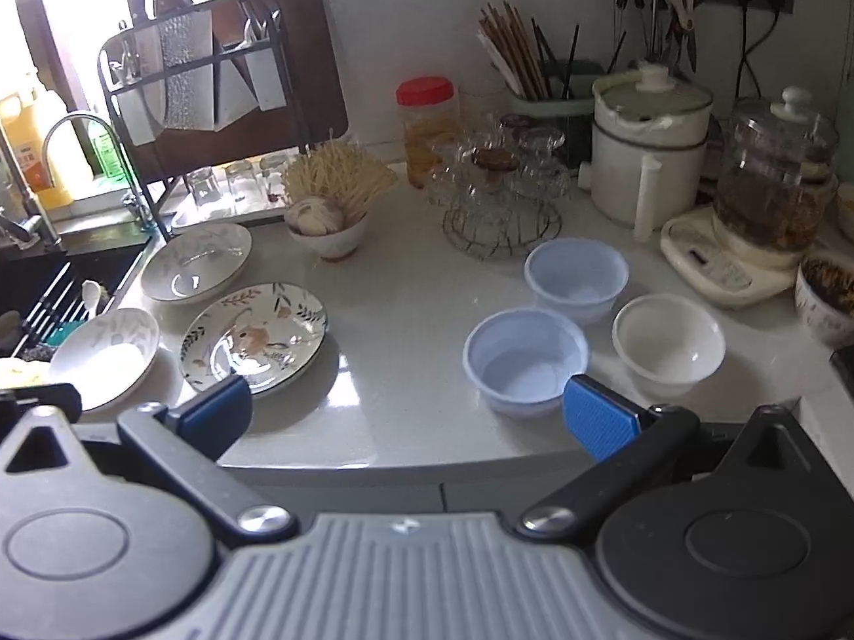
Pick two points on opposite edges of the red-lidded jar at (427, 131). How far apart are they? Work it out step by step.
Actual span: about 9.1 cm
Opposite edges: (403, 135), (460, 126)
Apparent span = sqrt((460 - 403)^2 + (135 - 126)^2) = 58 px
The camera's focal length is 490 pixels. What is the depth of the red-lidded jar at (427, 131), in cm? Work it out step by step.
Distance = focal length * actual span / apparent span = 490 * 9.1 / 58 = 76.9 cm
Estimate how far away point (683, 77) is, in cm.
65.3
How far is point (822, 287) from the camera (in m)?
0.445
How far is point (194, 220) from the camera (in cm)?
78.6
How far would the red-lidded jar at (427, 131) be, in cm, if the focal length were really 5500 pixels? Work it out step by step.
Distance = focal length * actual span / apparent span = 5500 * 9.1 / 58 = 862.9 cm
